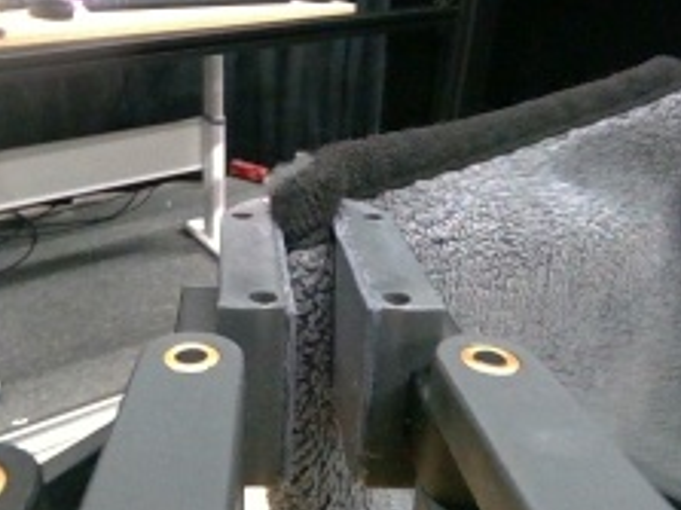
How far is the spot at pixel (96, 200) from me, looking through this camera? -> The spot at pixel (96, 200) sits about 83.7 in away.
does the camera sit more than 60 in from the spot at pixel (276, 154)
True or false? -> True
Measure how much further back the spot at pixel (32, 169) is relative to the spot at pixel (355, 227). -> I'd say 56.7 in.
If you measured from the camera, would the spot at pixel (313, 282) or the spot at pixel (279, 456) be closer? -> The spot at pixel (279, 456).
